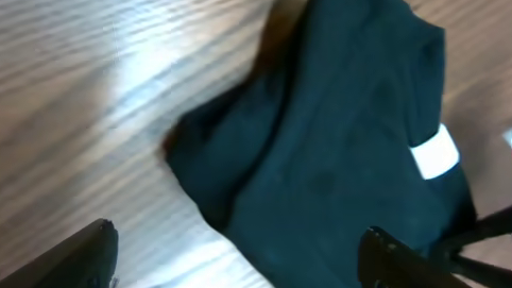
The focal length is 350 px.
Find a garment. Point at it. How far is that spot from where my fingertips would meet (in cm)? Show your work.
Where the fingertips would meet: pixel (236, 238), depth ≈ 9.5 cm
Garment: pixel (292, 162), depth ≈ 22.0 cm
Forward = object depth − fingertip depth = 22.0 − 9.5 = 12.5 cm
Right of the fingertips ≈ 3.4 cm
Down from the fingertips ≈ -0.5 cm
Distance = √(forward² + right² + down²) = √(12.5² + 3.4² + (-0.5)²) = 13.0 cm
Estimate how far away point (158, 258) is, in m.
0.20
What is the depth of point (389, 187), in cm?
25.3
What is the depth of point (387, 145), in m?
0.25
